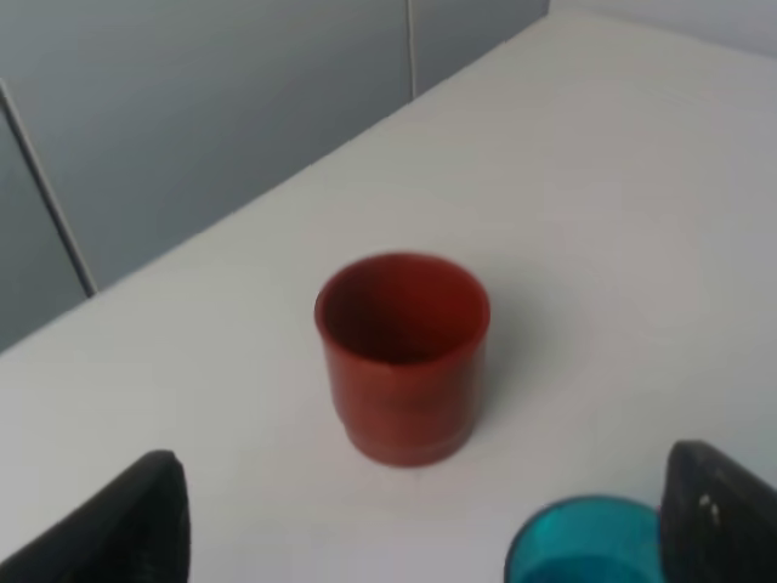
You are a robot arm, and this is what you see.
I'm curious how wide the red cup is. -> 7.5 centimetres.
how long the red cup in real life -> 10.7 centimetres.
